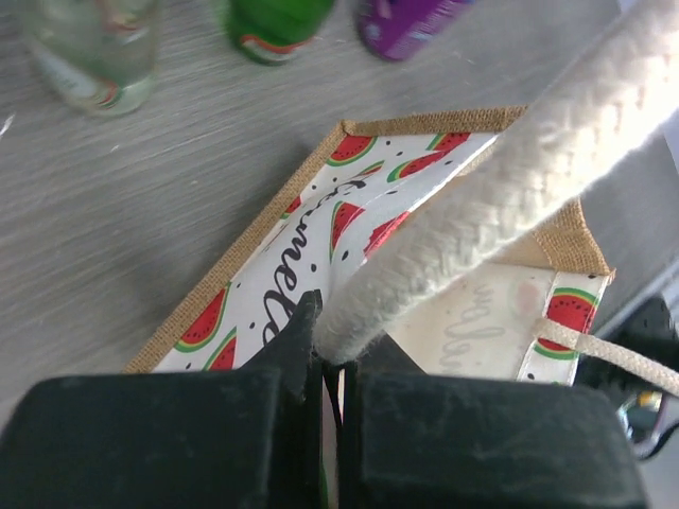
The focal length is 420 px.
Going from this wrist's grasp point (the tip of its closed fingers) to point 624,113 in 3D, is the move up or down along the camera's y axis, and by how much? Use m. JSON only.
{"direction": "up", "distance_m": 0.033}

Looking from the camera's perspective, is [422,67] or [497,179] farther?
[422,67]

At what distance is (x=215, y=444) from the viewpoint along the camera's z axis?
31mm

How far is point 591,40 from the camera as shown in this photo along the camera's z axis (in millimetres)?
500

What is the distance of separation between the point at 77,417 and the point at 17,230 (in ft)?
0.92

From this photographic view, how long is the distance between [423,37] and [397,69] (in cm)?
4.7

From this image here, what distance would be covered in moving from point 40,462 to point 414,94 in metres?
0.40

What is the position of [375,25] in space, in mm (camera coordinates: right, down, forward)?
(29, -188, 337)

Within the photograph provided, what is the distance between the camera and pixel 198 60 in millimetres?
302

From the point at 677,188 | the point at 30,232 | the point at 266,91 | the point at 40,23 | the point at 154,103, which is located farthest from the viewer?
the point at 677,188

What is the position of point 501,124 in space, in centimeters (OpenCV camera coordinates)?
(7.6, -6.1, 19.2)

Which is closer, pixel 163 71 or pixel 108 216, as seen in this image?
pixel 108 216

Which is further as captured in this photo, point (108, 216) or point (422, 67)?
point (422, 67)

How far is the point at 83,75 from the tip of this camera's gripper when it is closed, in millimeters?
181

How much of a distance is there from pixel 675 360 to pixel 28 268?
55.7cm

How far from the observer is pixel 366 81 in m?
0.36

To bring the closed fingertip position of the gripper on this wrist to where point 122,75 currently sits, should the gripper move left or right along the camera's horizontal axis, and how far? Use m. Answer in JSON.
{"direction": "left", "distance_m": 0.114}

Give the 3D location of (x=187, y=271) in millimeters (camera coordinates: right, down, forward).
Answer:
(-105, 11, 288)

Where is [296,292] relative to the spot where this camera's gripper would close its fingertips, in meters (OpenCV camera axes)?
(-0.017, -0.001, 0.037)

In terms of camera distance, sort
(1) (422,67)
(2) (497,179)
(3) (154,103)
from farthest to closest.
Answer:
(1) (422,67) → (3) (154,103) → (2) (497,179)

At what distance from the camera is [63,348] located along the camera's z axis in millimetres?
254

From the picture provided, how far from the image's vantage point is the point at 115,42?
193 mm

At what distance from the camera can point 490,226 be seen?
0.06 m

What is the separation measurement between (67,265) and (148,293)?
0.05m

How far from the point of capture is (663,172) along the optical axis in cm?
54.2

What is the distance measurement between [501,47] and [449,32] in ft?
0.23

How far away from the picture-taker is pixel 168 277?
0.926 ft
